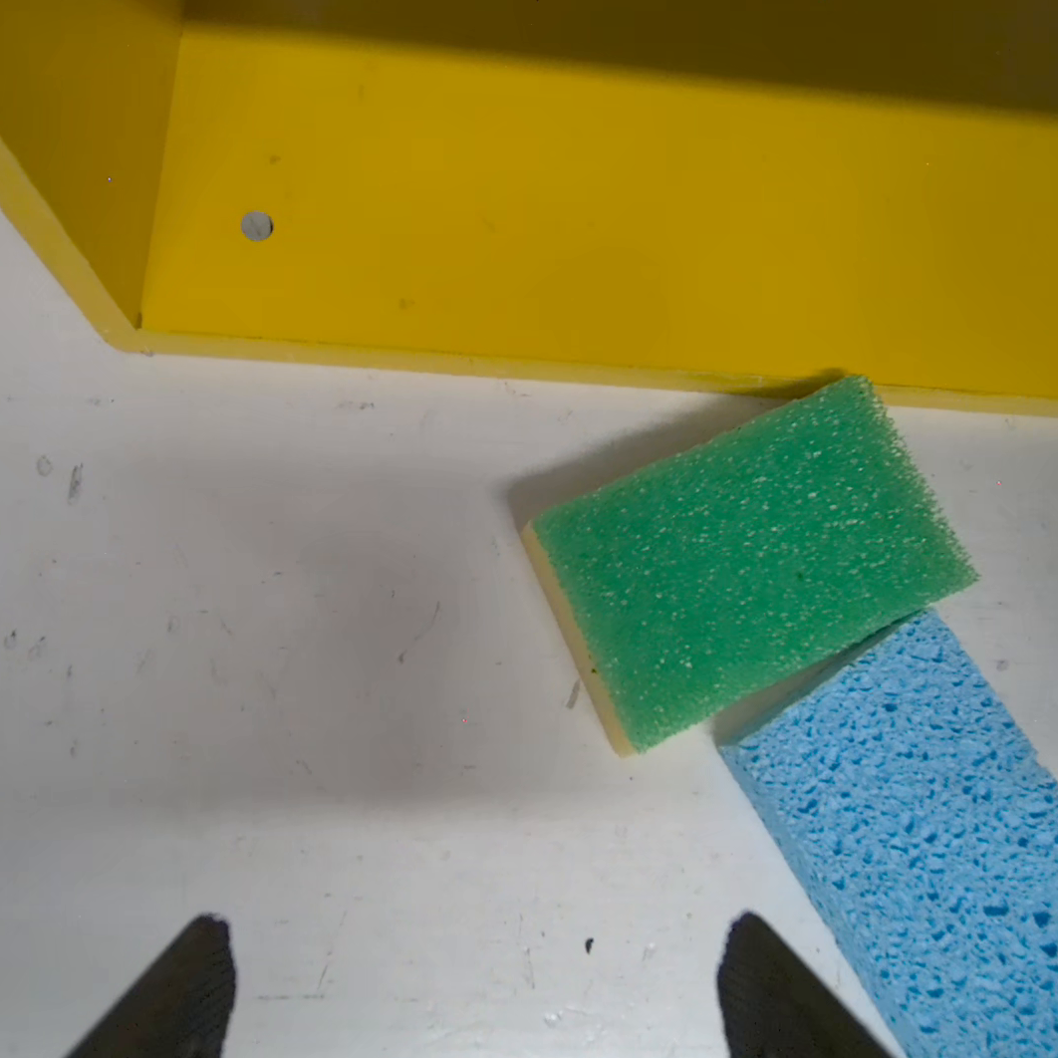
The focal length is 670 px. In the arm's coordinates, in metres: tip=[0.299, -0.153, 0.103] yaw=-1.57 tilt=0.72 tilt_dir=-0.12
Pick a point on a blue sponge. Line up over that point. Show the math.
Blue sponge: pixel (1029, 985)
Spot straight below the gripper: (430, 849)
Gap right in the picture ~ 0.159 m
Gap up in the picture ~ -0.033 m
Picture right, in the arm's axes = (cos(yaw), sin(yaw)) = (cos(-1.57), sin(-1.57)) = (0.001, -1.000)
Picture up, in the arm's axes = (-sin(yaw), cos(yaw)) = (1.000, 0.001)
Move = gap right * picture right + gap up * picture up = 0.159 * (0.001, -1.000) + (-0.033) * (1.000, 0.001) = (-0.033, -0.159) m
New position = tip + move = (0.299, -0.153) + (-0.033, -0.159) = (0.266, -0.312) m
Length of the move = sqrt((-0.033)**2 + (-0.159)**2) = 0.162 m
Lined up before the move (within 0.02 m)? 0.162 >= 0.02, so no
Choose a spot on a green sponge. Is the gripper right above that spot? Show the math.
Green sponge: pixel (777, 541)
Spot straight below the gripper: (430, 849)
Gap right in the picture ~ 0.098 m
Gap up in the picture ~ 0.078 m
Picture right, in the arm's axes = (cos(yaw), sin(yaw)) = (cos(-1.57), sin(-1.57)) = (0.001, -1.000)
Picture up, in the arm's axes = (-sin(yaw), cos(yaw)) = (1.000, 0.001)
Move = gap right * picture right + gap up * picture up = 0.098 * (0.001, -1.000) + 0.078 * (1.000, 0.001) = (0.078, -0.098) m
New position = tip + move = (0.299, -0.153) + (0.078, -0.098) = (0.377, -0.251) m
Length of the move = sqrt(0.078**2 + (-0.098)**2) = 0.125 m
Lined up (within 0.02 m)? 0.125 >= 0.02, so no
